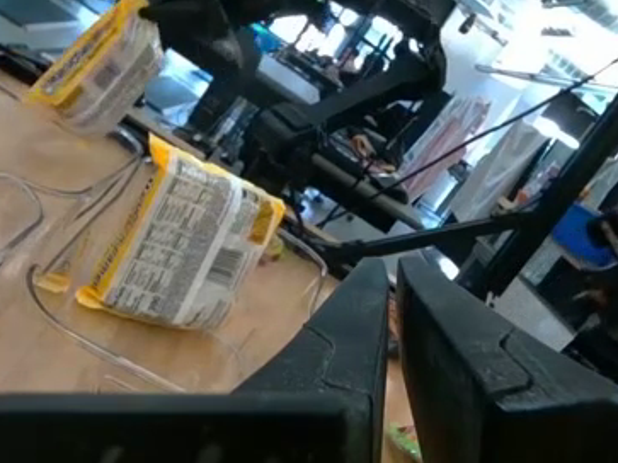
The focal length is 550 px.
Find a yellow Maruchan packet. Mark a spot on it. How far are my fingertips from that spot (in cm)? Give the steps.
Where the fingertips would meet: at (391, 285), depth ≈ 11.0 cm
Yellow Maruchan packet: at (201, 225), depth ≈ 37.6 cm
Forward = object depth - fingertip depth = 37.6 - 11.0 = 26.6 cm
Right of the fingertips ≈ -10.4 cm
Down from the fingertips ≈ 0.6 cm
Total distance = sqrt(forward^2 + right^2 + down^2) = sqrt(26.6^2 + (-10.4)^2 + 0.6^2) = 28.6 cm
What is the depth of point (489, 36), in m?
4.967
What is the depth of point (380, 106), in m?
0.825
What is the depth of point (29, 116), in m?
0.602
